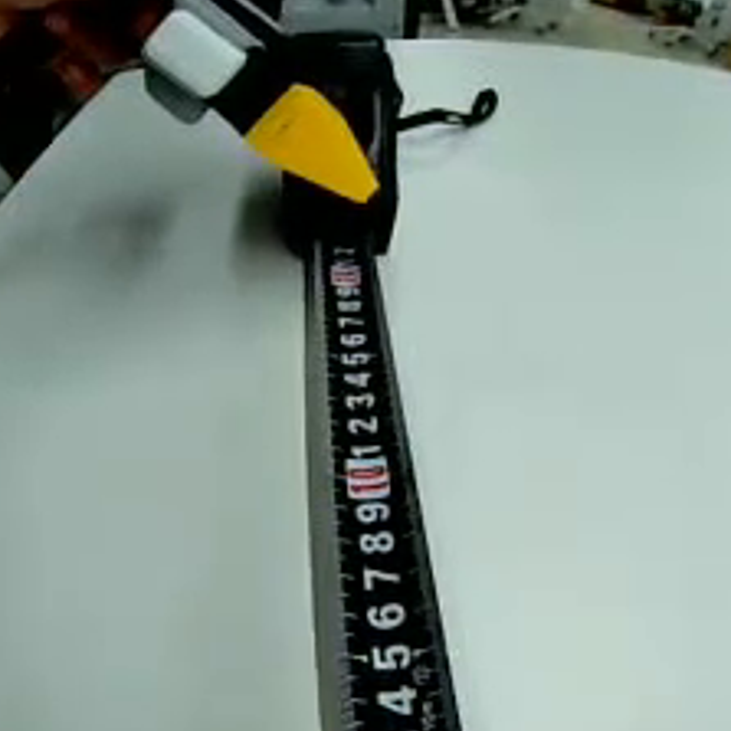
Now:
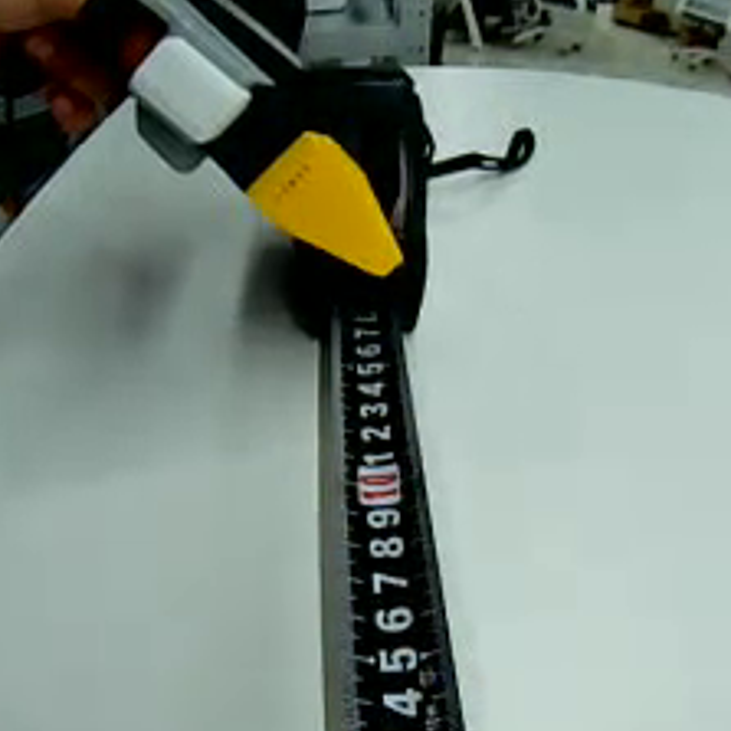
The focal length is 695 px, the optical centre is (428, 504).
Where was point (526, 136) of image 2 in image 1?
[489, 94]
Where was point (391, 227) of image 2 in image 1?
[368, 162]
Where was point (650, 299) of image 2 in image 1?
[601, 230]
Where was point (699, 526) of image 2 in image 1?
[640, 404]
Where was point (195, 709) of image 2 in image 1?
[197, 547]
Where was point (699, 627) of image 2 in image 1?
[640, 482]
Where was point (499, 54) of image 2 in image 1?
[475, 32]
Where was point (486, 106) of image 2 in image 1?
[460, 74]
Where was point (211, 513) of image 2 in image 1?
[211, 397]
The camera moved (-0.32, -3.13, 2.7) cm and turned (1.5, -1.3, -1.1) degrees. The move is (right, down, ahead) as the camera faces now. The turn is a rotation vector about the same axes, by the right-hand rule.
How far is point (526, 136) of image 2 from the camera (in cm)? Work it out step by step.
Match in image 1: (489, 94)
Lens distortion: too large to triangulate
Depth ≈ 36.6 cm
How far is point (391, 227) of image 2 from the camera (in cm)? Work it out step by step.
Match in image 1: (368, 162)
Lens distortion: too large to triangulate
Depth ≈ 20.6 cm
